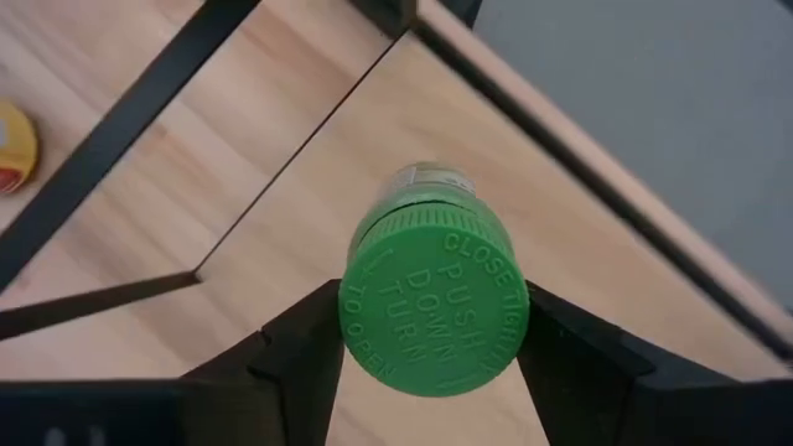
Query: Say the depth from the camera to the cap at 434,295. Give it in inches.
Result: 3.6 in
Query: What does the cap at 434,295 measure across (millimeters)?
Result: 42 mm
